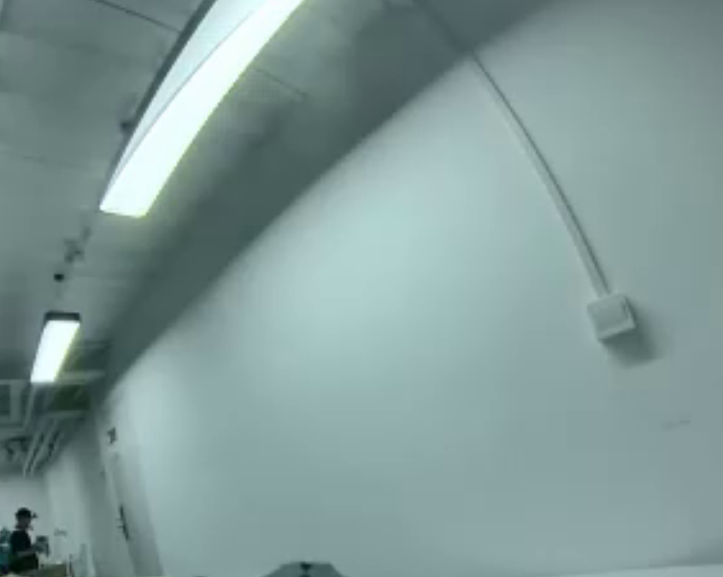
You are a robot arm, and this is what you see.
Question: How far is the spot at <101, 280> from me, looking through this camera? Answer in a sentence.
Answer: The depth of the spot at <101, 280> is 233.8 centimeters.

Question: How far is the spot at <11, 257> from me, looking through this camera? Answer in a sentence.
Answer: The depth of the spot at <11, 257> is 176.8 centimeters.

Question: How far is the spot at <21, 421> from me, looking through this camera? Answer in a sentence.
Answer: The depth of the spot at <21, 421> is 347.0 centimeters.

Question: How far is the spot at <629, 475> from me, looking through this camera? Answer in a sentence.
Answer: The depth of the spot at <629, 475> is 75.5 centimeters.

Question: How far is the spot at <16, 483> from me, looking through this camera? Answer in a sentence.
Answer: The depth of the spot at <16, 483> is 371.9 centimeters.

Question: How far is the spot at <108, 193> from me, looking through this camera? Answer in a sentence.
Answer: The depth of the spot at <108, 193> is 125.0 centimeters.

